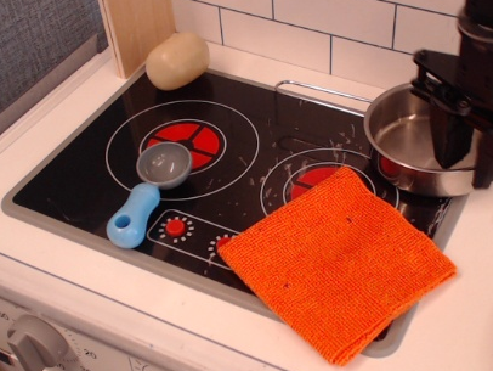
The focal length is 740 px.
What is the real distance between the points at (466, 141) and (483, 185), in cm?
3.7
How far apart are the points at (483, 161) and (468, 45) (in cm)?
7.3
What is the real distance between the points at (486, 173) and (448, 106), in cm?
4.6
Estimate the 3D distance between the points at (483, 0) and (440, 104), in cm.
7.9
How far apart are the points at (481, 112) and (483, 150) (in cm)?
2.3
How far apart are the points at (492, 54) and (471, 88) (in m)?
0.030
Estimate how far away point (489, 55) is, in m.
0.389
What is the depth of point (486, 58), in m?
0.392
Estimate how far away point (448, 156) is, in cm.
46.4
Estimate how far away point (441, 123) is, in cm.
44.4
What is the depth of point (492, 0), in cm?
36.9
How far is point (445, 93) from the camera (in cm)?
44.0
